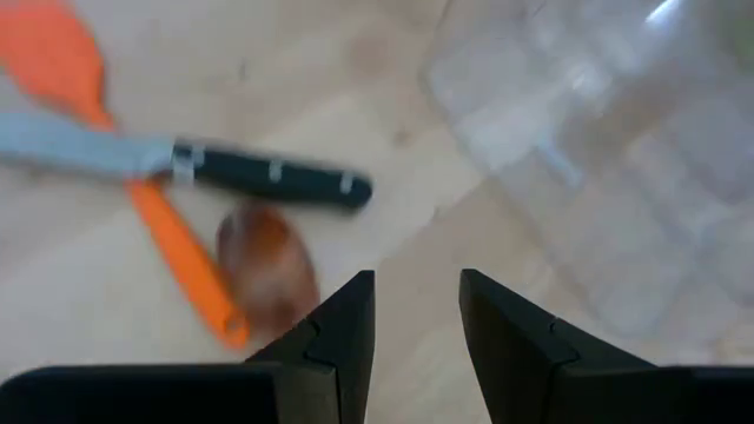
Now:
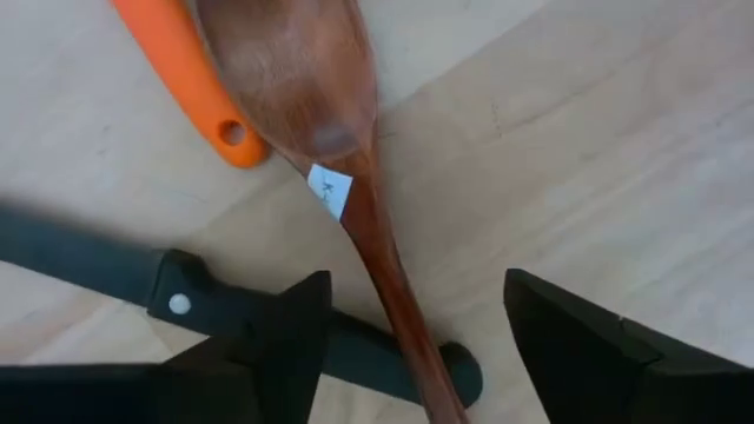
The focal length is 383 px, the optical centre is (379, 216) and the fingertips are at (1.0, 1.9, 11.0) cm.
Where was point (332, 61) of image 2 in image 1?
[295, 285]
